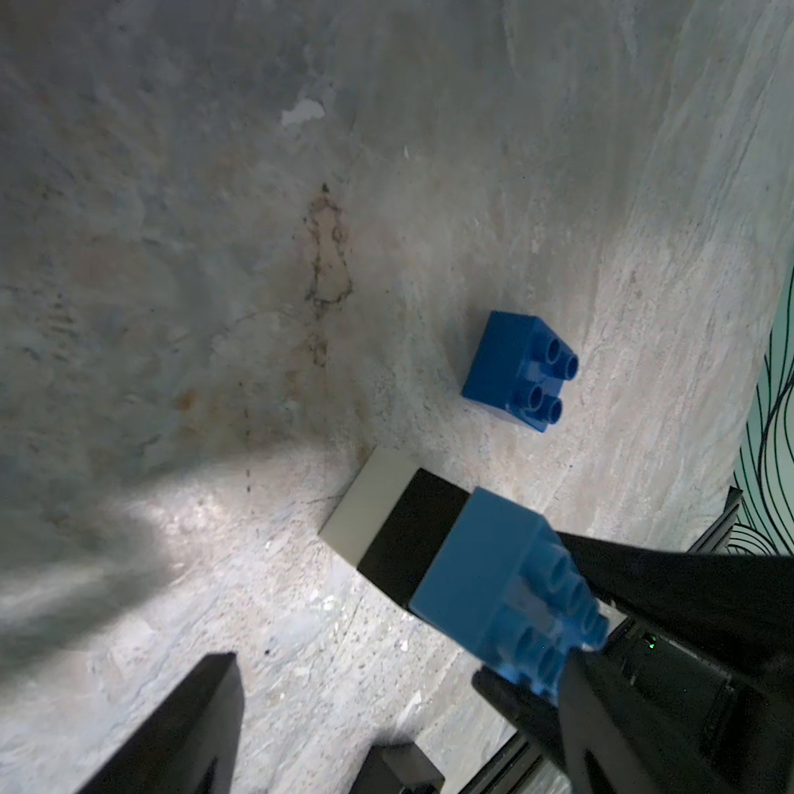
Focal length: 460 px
Q1. will need to grip the blue lego brick at pixel x=504, y=594, how wide is it
Answer in cm.
A1. 3.2

